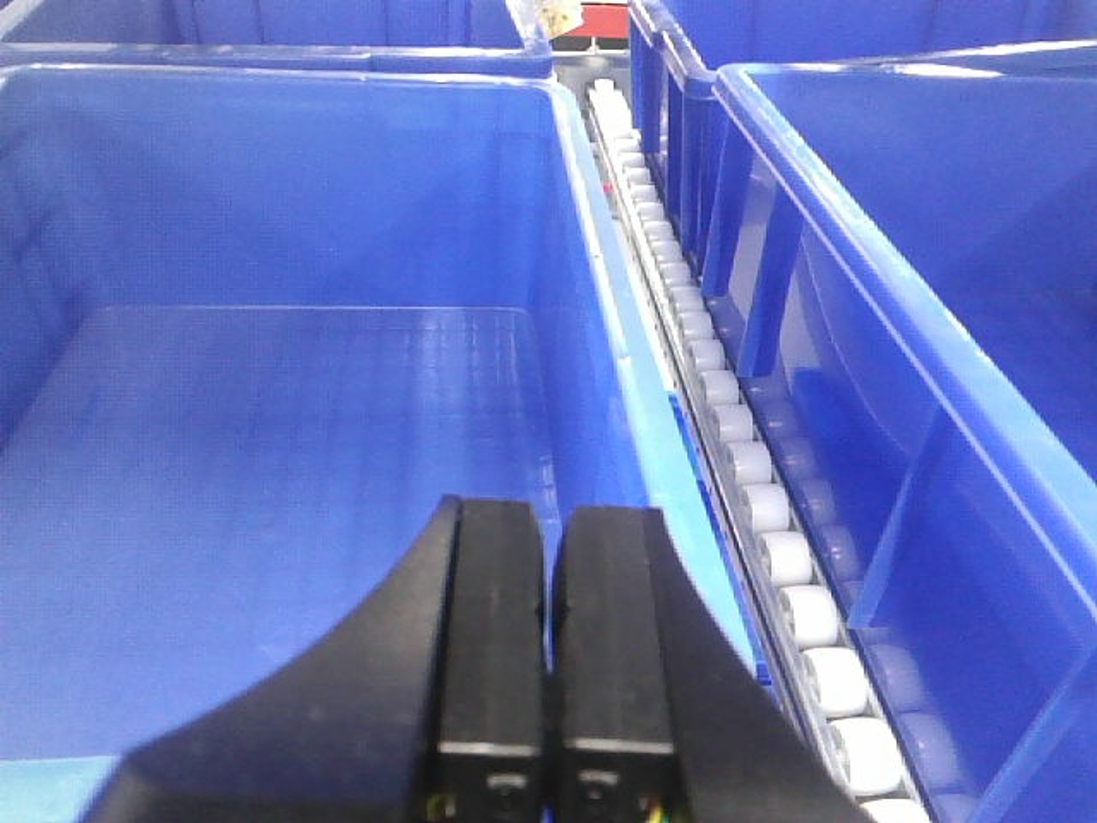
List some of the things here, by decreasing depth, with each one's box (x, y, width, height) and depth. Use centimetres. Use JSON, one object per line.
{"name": "blue plastic bin", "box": [629, 0, 468, 266], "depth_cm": 64.1}
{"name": "blue plastic bin", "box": [0, 67, 749, 756], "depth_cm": 56.0}
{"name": "white roller track", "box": [590, 81, 339, 742], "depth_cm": 39.6}
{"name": "blue plastic bin", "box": [704, 65, 393, 758], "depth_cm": 33.0}

